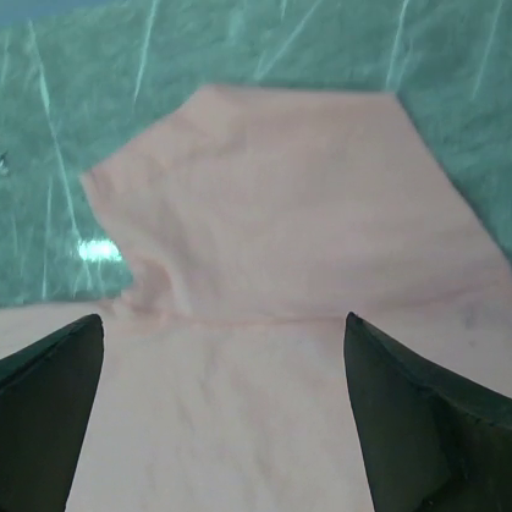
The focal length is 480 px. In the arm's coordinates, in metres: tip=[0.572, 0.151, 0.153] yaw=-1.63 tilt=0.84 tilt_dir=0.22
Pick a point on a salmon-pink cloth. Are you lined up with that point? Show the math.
Salmon-pink cloth: pixel (268, 214)
Spot straight below the gripper: (300, 282)
Offset right in the picture ≈ -0.018 m
Offset up in the picture ≈ 0.039 m
Picture right, in the arm's axes = (cos(yaw), sin(yaw)) = (cos(-1.63), sin(-1.63)) = (-0.059, -0.998)
Picture up, in the arm's axes = (-sin(yaw), cos(yaw)) = (0.998, -0.059)
Move = offset right × picture right + offset up × picture up = -0.018 × (-0.059, -0.998) + 0.039 × (0.998, -0.059) = (0.040, 0.016) m
Target = tip + move = (0.572, 0.151) + (0.040, 0.016) = (0.612, 0.167) m
Length of the move = √(0.040² + 0.016²) = 0.043 m
Lined up (within 0.02 m)? 0.043 ≥ 0.02, so no
